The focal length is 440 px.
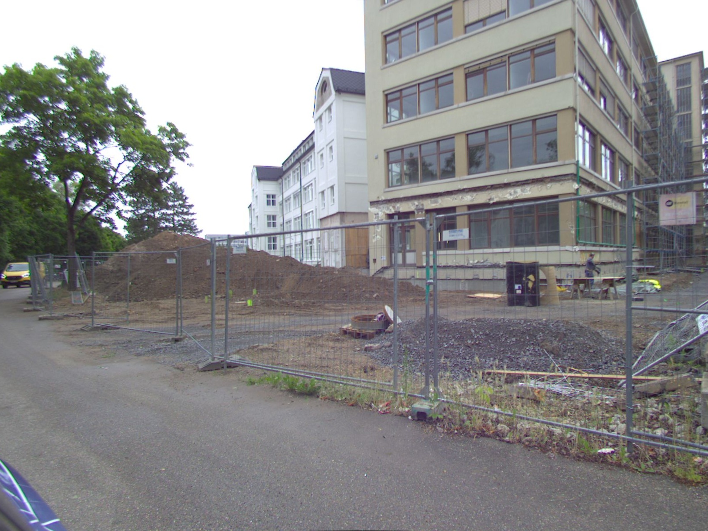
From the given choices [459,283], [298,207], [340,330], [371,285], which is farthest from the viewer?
[298,207]

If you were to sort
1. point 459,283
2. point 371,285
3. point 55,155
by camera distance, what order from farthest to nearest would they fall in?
1. point 459,283
2. point 55,155
3. point 371,285

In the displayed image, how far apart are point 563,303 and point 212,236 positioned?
13.1 m

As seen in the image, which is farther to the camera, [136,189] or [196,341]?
[136,189]

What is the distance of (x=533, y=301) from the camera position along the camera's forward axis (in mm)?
14547

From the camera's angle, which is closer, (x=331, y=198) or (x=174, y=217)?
(x=331, y=198)

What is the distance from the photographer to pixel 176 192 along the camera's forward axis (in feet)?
265

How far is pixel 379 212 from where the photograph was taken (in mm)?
29864

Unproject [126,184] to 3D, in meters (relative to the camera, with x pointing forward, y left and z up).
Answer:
(20.28, 10.29, 3.58)

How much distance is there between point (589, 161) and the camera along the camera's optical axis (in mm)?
25491

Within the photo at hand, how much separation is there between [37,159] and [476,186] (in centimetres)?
2287

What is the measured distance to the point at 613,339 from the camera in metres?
7.24

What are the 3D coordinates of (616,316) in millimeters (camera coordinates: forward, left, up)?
(11877, -7173, -1338)

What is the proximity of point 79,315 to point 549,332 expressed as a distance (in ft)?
48.8

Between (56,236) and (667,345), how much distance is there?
7207 cm

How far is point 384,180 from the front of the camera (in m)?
29.5

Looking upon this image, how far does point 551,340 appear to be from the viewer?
6.49m

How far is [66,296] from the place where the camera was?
2033 cm

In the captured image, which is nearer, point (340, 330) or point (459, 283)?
point (340, 330)

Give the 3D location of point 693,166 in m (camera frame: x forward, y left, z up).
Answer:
(60.05, -47.16, 13.32)

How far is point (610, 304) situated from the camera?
14278 millimetres

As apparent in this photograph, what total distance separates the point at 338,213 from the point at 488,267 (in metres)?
19.7

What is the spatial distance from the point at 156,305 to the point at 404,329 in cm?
1306
